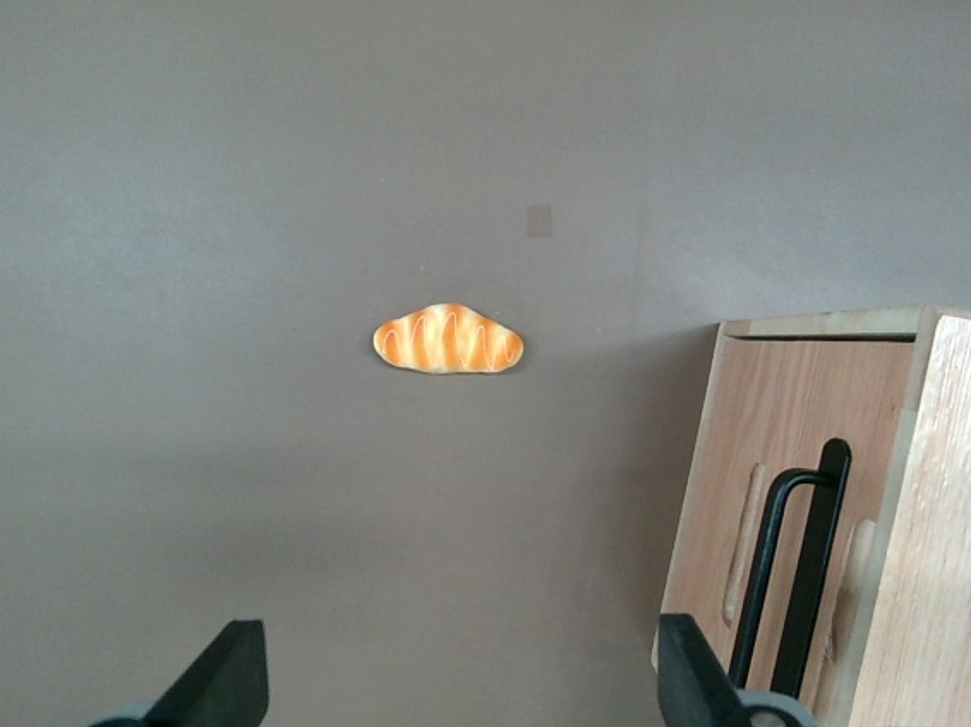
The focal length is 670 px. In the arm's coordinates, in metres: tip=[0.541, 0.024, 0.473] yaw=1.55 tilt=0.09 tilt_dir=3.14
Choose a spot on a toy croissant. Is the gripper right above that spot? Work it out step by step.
Toy croissant: at (448, 342)
Where the gripper would land: (493, 399)
Error right in the picture: about -0.038 m
Error up in the picture: about 0.055 m
Picture right, in the arm's axes = (cos(yaw), sin(yaw)) = (cos(1.55), sin(1.55)) = (0.021, 1.000)
Picture up, in the arm's axes = (-sin(yaw), cos(yaw)) = (-1.000, 0.021)
Move = error right * picture right + error up * picture up = -0.038 * (0.021, 1.000) + 0.055 * (-1.000, 0.021) = (-0.056, -0.037) m
Target = tip + move = (0.541, 0.024) + (-0.056, -0.037) = (0.485, -0.013) m
Length of the move = sqrt((-0.056)^2 + (-0.037)^2) = 0.067 m
Lined up (within 0.02 m)? 0.067 >= 0.02, so no
